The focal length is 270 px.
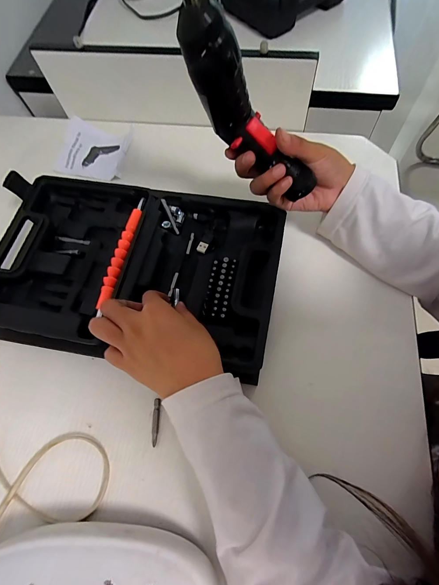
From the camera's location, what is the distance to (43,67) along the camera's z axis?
0.457 m

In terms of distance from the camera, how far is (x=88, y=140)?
0.480 meters

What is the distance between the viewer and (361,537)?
8.21 inches

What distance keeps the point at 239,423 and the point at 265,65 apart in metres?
0.448

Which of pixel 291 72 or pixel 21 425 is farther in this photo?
pixel 291 72

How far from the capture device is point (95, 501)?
252 mm

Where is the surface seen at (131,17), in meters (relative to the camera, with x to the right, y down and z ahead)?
(-0.174, -0.554, 0.651)

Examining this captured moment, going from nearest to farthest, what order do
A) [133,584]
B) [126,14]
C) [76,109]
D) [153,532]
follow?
[133,584] < [153,532] < [76,109] < [126,14]

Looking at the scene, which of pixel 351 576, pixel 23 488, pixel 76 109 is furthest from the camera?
pixel 76 109

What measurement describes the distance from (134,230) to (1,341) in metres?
0.206

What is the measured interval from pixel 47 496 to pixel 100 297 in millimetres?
206

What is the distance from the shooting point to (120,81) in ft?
1.491

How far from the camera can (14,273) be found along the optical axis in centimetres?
34.3

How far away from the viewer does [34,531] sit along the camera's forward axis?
0.222m

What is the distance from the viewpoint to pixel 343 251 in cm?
34.8

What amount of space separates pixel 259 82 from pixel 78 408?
48.5cm

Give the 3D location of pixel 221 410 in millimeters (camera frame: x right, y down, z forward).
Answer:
(3, 90, 194)

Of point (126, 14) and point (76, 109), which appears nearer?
point (76, 109)

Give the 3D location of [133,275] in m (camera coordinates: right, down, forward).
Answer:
(-0.096, -0.015, 0.329)

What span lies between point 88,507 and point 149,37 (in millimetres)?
837

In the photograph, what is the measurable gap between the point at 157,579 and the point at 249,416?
14.4 cm

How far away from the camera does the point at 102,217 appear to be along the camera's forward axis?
39.0cm

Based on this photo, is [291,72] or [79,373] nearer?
[79,373]
